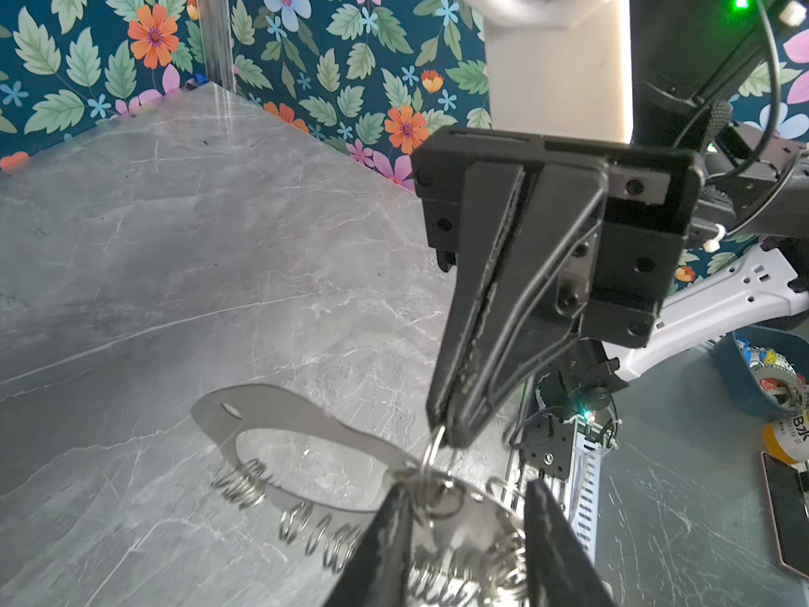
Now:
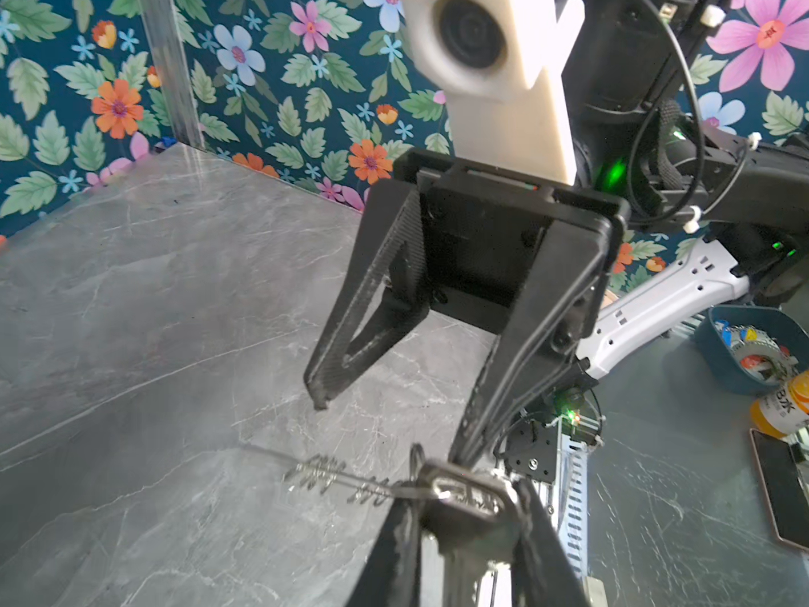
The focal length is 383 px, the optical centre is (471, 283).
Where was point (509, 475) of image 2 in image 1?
[523, 468]
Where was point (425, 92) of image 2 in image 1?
[475, 63]
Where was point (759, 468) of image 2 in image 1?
[767, 491]
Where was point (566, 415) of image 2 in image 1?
[582, 414]
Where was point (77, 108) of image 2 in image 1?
[114, 29]
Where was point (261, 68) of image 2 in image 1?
[306, 14]
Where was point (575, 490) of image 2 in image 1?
[587, 490]
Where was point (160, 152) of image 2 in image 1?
[191, 89]
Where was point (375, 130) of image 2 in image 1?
[417, 96]
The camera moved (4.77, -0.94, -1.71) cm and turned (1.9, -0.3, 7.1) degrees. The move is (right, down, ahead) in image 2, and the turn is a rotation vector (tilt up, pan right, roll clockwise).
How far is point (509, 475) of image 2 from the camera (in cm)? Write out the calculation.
Match in image 1: (523, 468)
Lens distortion: small, but non-square pixels can throw off triangulation
Estimated depth: about 49.8 cm
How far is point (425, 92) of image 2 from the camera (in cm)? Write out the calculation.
Match in image 1: (475, 63)
Lens distortion: small, but non-square pixels can throw off triangulation
Estimated depth: about 63.5 cm
